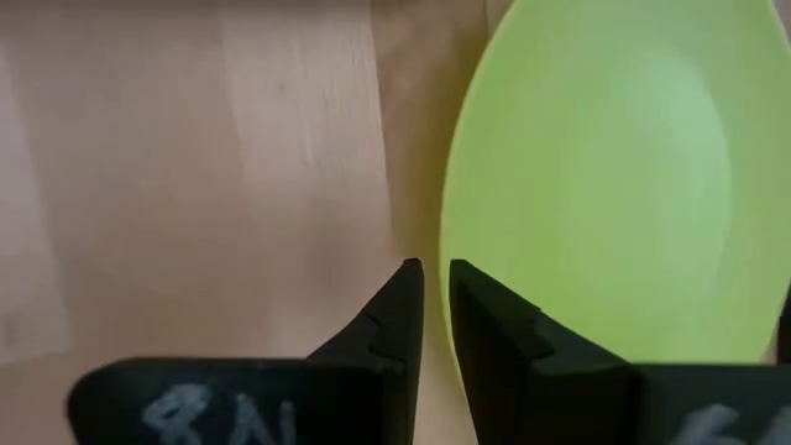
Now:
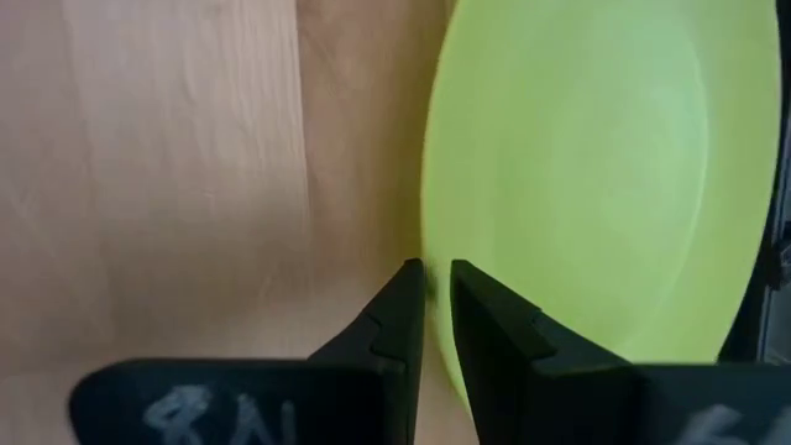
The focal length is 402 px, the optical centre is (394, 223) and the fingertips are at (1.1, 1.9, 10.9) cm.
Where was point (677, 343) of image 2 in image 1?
[720, 341]
